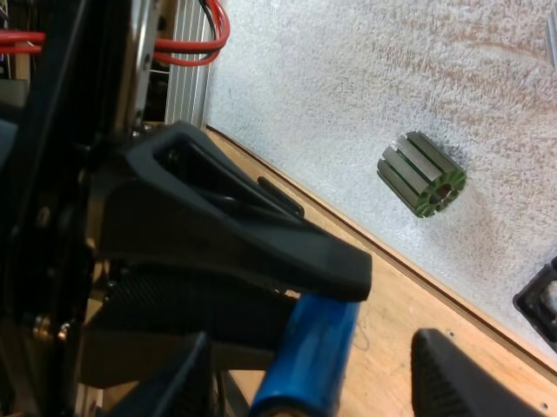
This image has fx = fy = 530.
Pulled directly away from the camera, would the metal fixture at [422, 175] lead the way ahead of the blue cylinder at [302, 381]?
yes
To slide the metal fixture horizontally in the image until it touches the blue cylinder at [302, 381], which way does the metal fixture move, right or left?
left
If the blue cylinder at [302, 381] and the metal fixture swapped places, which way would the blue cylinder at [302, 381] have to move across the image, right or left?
right
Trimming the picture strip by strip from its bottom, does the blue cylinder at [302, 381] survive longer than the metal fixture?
no
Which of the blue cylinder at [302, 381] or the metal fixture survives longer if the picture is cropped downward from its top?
the blue cylinder
